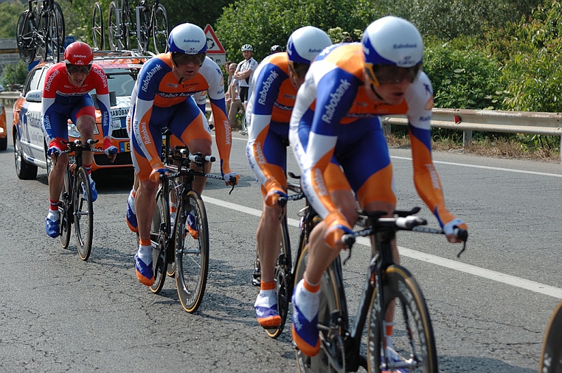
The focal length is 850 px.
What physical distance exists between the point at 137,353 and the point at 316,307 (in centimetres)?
149

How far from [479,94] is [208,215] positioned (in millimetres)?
9659

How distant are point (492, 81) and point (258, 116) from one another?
13642 mm

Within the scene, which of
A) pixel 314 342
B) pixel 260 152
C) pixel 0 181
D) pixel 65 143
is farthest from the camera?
pixel 0 181

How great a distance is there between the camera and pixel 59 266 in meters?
7.65

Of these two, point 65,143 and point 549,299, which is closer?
point 549,299

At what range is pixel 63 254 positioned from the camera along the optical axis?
8195mm

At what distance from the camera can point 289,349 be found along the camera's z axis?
200 inches

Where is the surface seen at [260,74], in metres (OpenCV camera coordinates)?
(-0.12, -0.68, 5.21)

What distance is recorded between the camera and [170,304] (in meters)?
6.24

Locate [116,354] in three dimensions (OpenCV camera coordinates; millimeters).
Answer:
(-987, 1009, 5109)

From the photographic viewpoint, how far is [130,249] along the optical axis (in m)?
8.20

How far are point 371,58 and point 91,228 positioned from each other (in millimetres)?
4760

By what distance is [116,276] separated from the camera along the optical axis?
7.19 metres

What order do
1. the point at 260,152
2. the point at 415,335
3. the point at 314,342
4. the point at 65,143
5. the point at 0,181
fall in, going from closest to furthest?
1. the point at 415,335
2. the point at 314,342
3. the point at 260,152
4. the point at 65,143
5. the point at 0,181

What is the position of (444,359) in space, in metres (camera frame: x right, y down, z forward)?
(0.92, 0.97, 4.78)

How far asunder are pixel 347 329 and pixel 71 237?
5.64 metres

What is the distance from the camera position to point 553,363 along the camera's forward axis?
329cm

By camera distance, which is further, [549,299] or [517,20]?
[517,20]

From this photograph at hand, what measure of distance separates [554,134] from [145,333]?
969 centimetres

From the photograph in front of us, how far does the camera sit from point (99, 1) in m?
39.0

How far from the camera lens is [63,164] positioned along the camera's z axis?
27.8 feet

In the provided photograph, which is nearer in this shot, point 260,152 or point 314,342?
point 314,342
